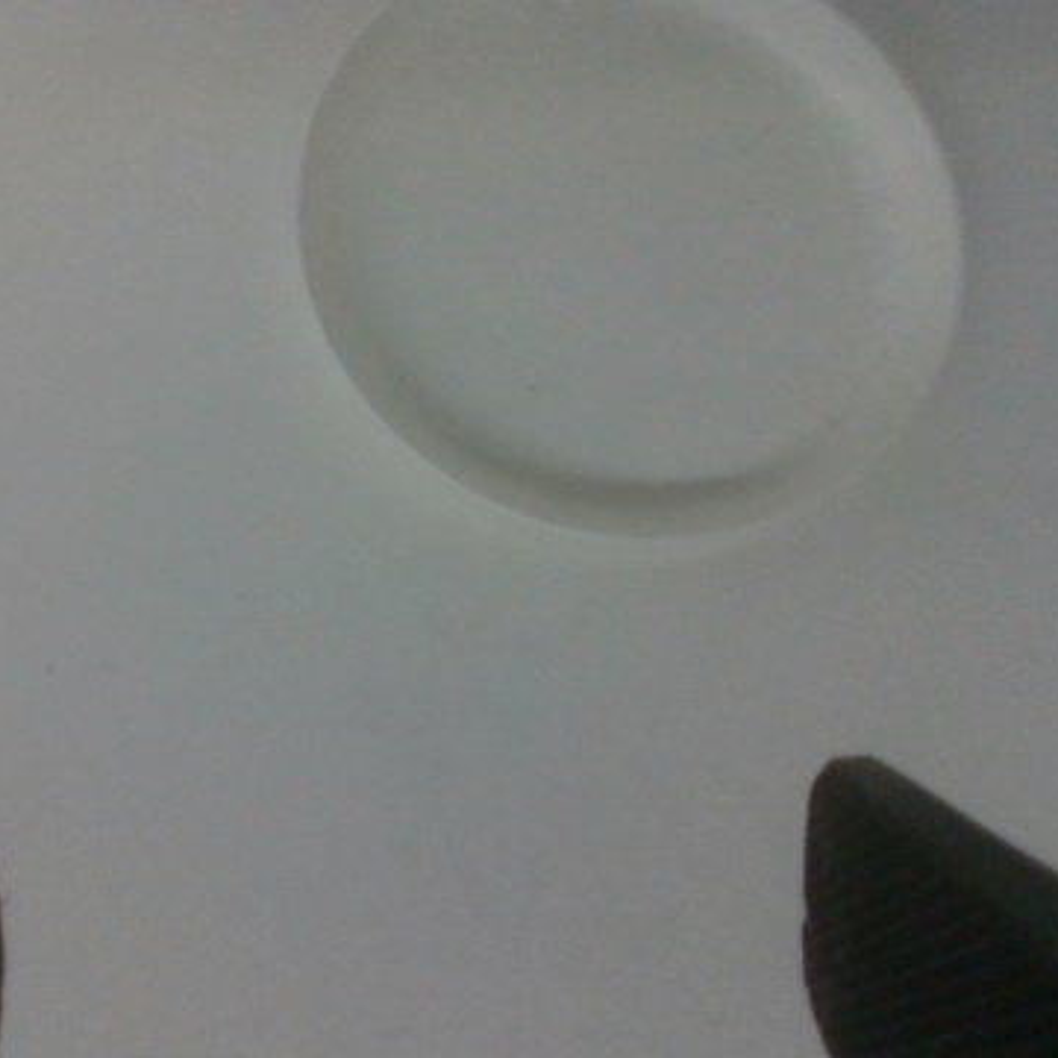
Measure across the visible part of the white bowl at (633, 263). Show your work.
Actual size: about 16.2 cm
Edges: (307, 267), (880, 267)
Apparent size = 880 - 307 = 573 px
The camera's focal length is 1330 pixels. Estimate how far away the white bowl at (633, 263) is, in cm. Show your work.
Distance from the camera = focal length * actual size / apparent size = 1330 * 16.2 / 573 = 37.6 cm
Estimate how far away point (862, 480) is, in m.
0.366
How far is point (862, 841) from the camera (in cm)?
10.6
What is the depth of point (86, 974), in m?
0.325
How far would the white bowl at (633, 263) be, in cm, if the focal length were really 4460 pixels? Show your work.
Distance from the camera = focal length * actual size / apparent size = 4460 * 16.2 / 573 = 126.1 cm
